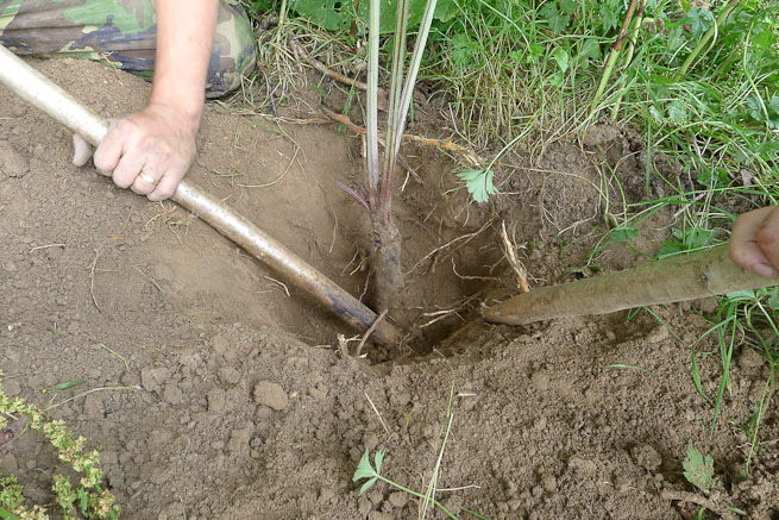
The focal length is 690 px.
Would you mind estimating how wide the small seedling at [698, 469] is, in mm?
That'd be about 25 millimeters.

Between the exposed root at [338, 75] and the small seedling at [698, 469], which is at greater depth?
The exposed root is deeper.

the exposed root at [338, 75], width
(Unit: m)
Something like 0.01 meters.

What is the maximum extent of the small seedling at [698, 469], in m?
It's 0.04 meters long.

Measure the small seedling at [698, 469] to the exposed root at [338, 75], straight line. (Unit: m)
I'd say 0.61 meters.

